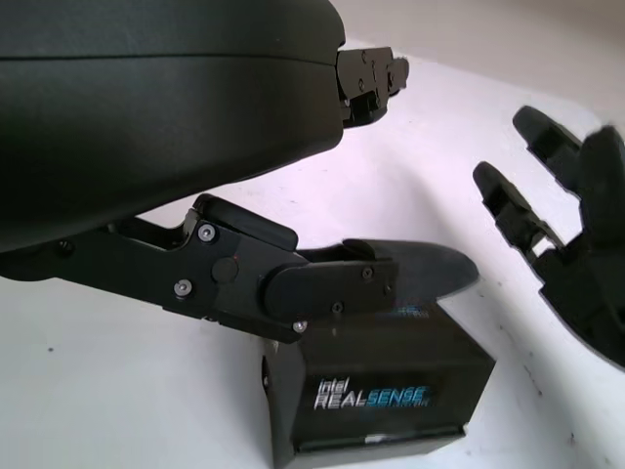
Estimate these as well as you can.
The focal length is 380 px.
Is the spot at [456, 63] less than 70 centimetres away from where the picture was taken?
Yes.
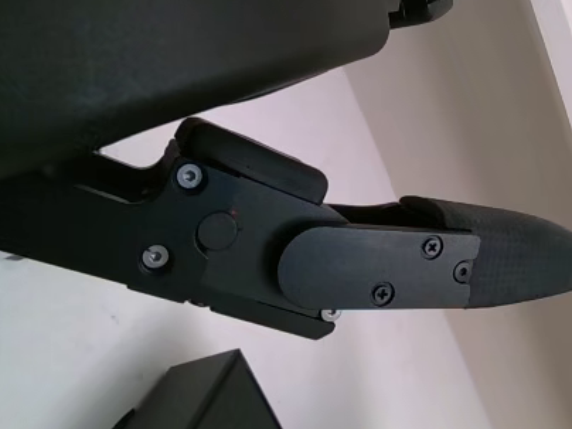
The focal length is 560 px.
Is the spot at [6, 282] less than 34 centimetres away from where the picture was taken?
Yes.
